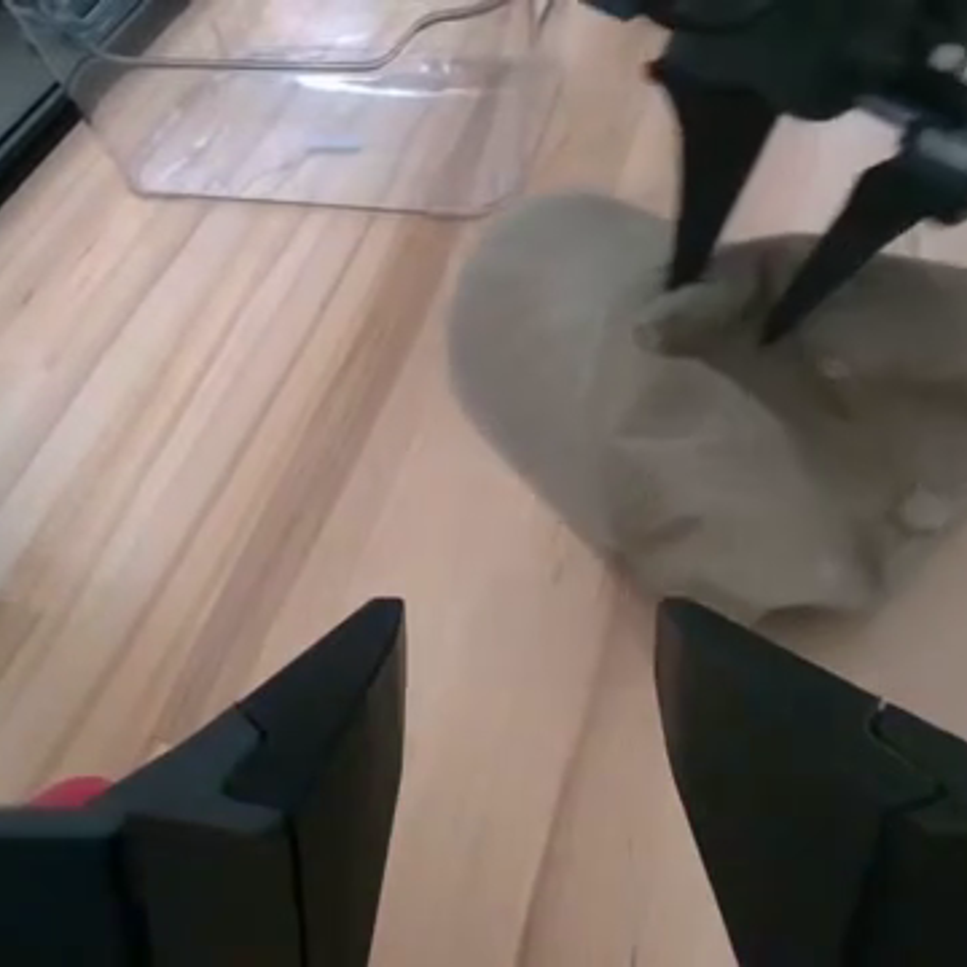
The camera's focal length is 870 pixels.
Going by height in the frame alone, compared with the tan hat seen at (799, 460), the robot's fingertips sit lower.
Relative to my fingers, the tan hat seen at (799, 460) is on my right.
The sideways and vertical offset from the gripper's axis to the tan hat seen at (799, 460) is 0.103 meters to the right and 0.033 meters down.
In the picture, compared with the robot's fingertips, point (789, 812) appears lower.
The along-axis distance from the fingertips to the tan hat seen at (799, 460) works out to 0.179 meters.
